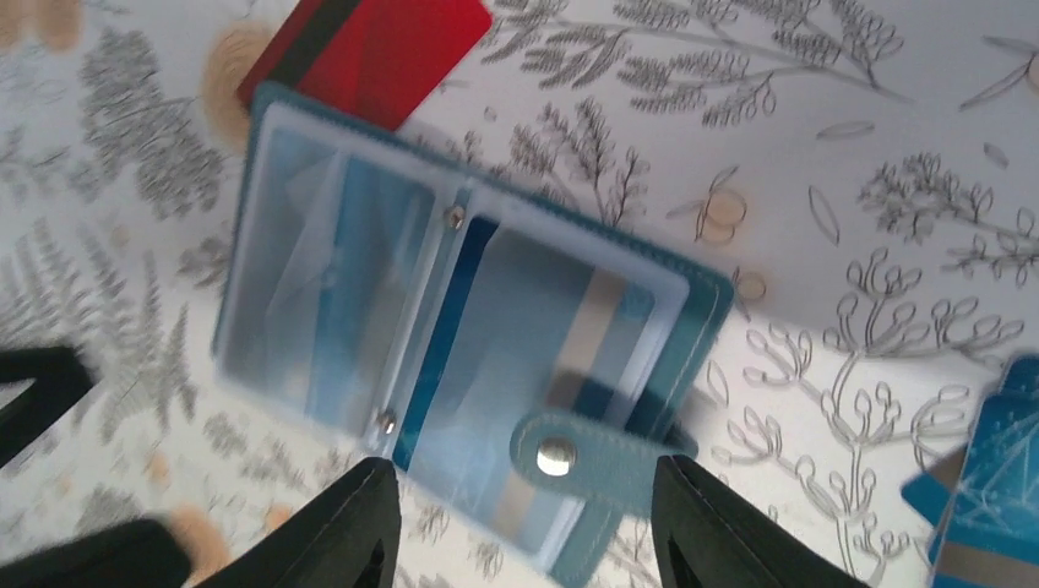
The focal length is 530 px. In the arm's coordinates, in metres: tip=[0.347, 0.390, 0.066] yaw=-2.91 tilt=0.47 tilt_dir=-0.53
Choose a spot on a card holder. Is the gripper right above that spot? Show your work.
Card holder: at (441, 311)
Spot straight below the gripper: (583, 423)
Gap right in the picture ~ -0.045 m
Gap up in the picture ~ 0.024 m
Picture right, in the arm's axes = (cos(yaw), sin(yaw)) = (cos(-2.91), sin(-2.91)) = (-0.973, -0.230)
Picture up, in the arm's axes = (-sin(yaw), cos(yaw)) = (0.230, -0.973)
Move = gap right * picture right + gap up * picture up = -0.045 * (-0.973, -0.230) + 0.024 * (0.230, -0.973) = (0.049, -0.013) m
Target = tip + move = (0.347, 0.390) + (0.049, -0.013) = (0.396, 0.377) m
Distance to move = sqrt(0.049**2 + (-0.013)**2) = 0.051 m
Lined up (within 0.02 m)? 0.051 >= 0.02, so no
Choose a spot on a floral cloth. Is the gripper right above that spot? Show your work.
Floral cloth: at (795, 135)
Spot straight below the gripper: (583, 423)
Gap right in the picture ~ 0.044 m
Gap up in the picture ~ 0.067 m
Picture right, in the arm's axes = (cos(yaw), sin(yaw)) = (cos(-2.91), sin(-2.91)) = (-0.973, -0.230)
Picture up, in the arm's axes = (-sin(yaw), cos(yaw)) = (0.230, -0.973)
Move = gap right * picture right + gap up * picture up = 0.044 * (-0.973, -0.230) + 0.067 * (0.230, -0.973) = (-0.027, -0.075) m
Target = tip + move = (0.347, 0.390) + (-0.027, -0.075) = (0.320, 0.315) m
Distance to move = sqrt((-0.027)**2 + (-0.075)**2) = 0.080 m
Lined up (within 0.02 m)? 0.080 >= 0.02, so no
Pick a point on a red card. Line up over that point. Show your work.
Red card: at (365, 54)
Spot straight below the gripper: (583, 423)
Gap right in the picture ~ -0.074 m
Gap up in the picture ~ 0.101 m
Picture right, in the arm's axes = (cos(yaw), sin(yaw)) = (cos(-2.91), sin(-2.91)) = (-0.973, -0.230)
Picture up, in the arm's axes = (-sin(yaw), cos(yaw)) = (0.230, -0.973)
Move = gap right * picture right + gap up * picture up = -0.074 * (-0.973, -0.230) + 0.101 * (0.230, -0.973) = (0.095, -0.081) m
Target = tip + move = (0.347, 0.390) + (0.095, -0.081) = (0.442, 0.309) m
Distance to move = sqrt(0.095**2 + (-0.081)**2) = 0.125 m
Lined up to begin with (within 0.02 m)? 0.125 >= 0.02, so no
